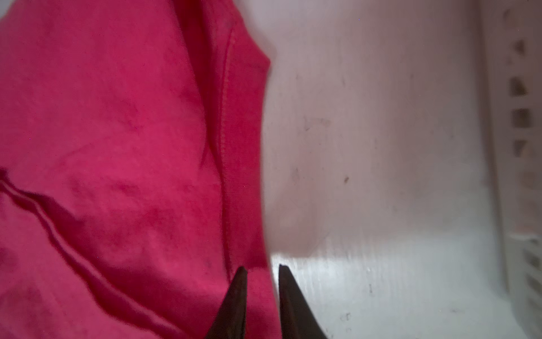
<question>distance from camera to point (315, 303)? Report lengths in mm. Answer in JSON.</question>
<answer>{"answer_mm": 110}</answer>
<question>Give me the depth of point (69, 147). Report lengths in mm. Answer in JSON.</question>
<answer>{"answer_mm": 99}</answer>
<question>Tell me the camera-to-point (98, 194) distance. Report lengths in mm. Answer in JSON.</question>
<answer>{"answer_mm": 101}</answer>
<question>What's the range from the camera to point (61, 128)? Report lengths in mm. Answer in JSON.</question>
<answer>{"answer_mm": 98}</answer>
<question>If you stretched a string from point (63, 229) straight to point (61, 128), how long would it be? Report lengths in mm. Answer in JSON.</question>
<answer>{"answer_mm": 52}</answer>
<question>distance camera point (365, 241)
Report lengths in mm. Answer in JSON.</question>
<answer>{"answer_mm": 101}</answer>
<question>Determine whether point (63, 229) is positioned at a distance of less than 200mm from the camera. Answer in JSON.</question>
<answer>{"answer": true}</answer>
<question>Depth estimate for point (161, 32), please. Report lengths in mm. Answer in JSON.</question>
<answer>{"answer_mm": 87}</answer>
